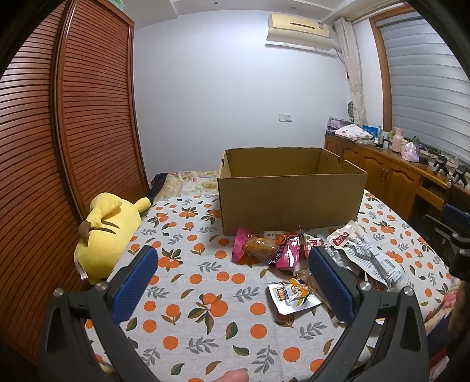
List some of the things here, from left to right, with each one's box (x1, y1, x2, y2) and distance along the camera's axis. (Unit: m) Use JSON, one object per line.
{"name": "yellow plush toy", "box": [74, 193, 151, 284], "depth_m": 0.525}
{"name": "brown cardboard box", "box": [218, 148, 367, 235], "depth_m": 0.305}
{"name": "pink snack bag", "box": [232, 228, 287, 264], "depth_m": 0.277}
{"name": "white snack packet", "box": [263, 231, 286, 240], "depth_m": 0.326}
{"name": "white snack packet", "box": [268, 277, 323, 315], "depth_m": 0.203}
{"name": "pink snack bag", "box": [269, 235, 301, 268], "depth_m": 0.258}
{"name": "white snack packet", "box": [327, 221, 408, 292], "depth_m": 0.261}
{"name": "white folded cloth", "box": [335, 124, 372, 141], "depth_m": 1.621}
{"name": "brown wooden cabinet", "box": [361, 152, 387, 199], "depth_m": 1.278}

